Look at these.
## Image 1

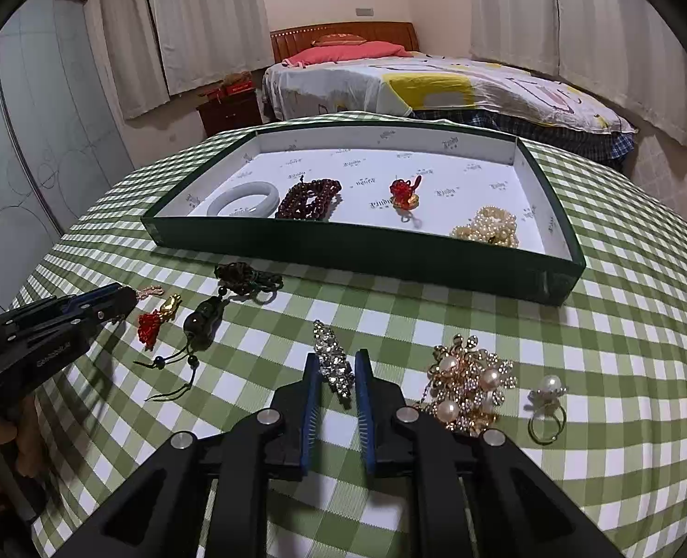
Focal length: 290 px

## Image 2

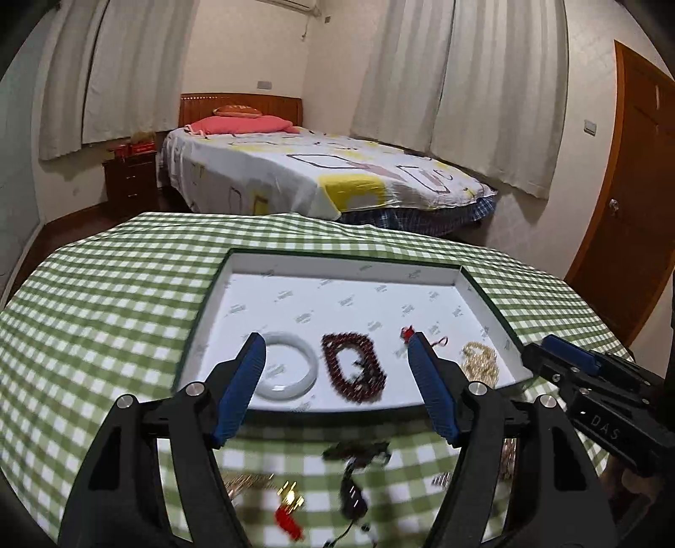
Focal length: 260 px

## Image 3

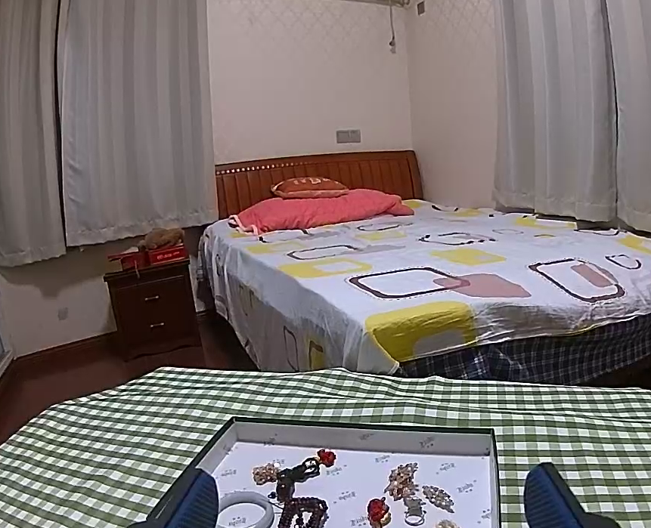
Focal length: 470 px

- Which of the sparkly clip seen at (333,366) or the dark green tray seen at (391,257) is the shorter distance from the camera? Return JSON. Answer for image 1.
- {"answer": "sparkly clip"}
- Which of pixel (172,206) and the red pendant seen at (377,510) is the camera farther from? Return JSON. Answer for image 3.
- {"answer": "pixel (172,206)"}
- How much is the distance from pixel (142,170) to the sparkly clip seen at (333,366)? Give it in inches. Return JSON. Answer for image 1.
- {"answer_in": 24.8}
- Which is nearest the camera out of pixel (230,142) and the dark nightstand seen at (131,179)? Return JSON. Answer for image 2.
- {"answer": "pixel (230,142)"}
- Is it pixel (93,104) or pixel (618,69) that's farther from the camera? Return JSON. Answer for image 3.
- {"answer": "pixel (93,104)"}
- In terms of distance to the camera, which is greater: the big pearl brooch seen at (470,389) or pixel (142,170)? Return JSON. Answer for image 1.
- {"answer": "pixel (142,170)"}
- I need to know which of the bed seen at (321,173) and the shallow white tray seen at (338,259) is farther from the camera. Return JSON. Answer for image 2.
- {"answer": "bed"}
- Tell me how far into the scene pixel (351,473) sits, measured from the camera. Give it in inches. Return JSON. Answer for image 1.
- {"answer_in": 3.7}
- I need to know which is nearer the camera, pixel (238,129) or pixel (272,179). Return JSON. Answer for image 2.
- {"answer": "pixel (272,179)"}
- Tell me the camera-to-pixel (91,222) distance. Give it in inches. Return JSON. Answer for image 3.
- {"answer_in": 92.3}
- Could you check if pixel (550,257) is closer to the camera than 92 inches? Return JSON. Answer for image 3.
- {"answer": true}
